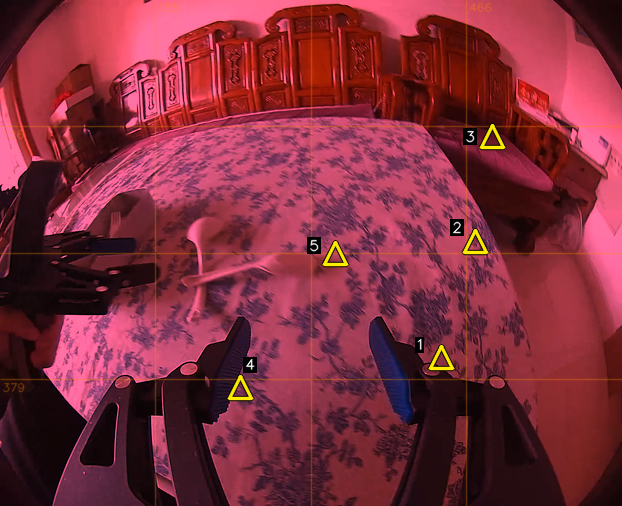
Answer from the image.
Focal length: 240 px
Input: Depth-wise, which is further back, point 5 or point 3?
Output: point 3
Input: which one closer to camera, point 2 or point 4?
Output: point 4
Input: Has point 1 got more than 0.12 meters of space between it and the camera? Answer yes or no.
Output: Yes.
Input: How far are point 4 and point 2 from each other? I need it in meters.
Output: 0.327
